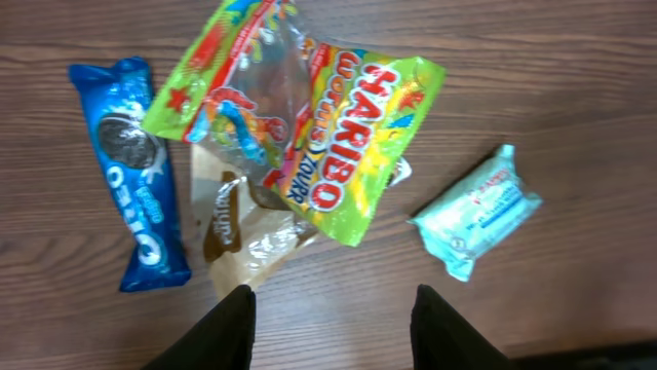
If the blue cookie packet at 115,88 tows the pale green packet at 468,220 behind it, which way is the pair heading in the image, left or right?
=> Left.
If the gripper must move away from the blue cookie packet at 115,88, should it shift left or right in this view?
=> Right.
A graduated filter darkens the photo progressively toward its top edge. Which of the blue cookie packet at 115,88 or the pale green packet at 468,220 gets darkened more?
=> The blue cookie packet.
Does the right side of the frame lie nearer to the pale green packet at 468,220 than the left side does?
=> Yes.
